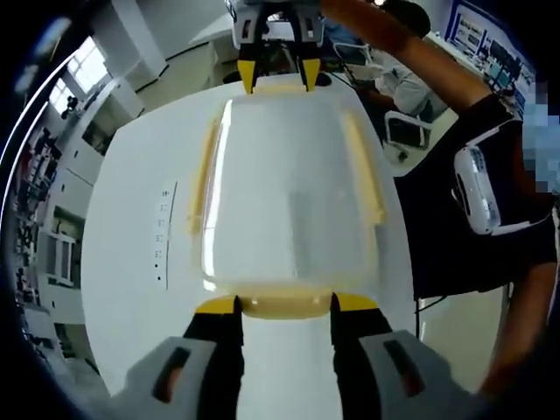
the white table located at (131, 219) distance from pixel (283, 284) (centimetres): 56
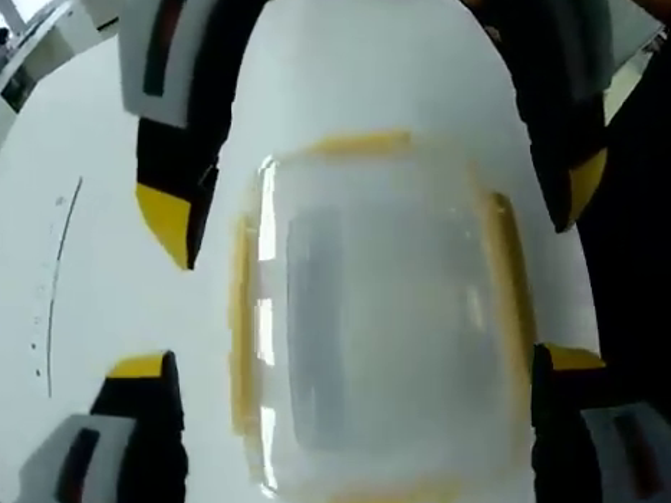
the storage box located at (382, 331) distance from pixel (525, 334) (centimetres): 11
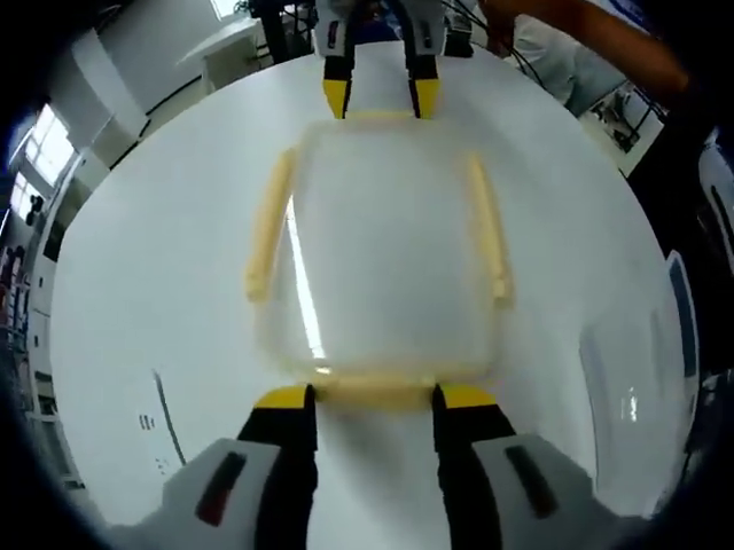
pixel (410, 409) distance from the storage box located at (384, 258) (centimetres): 9
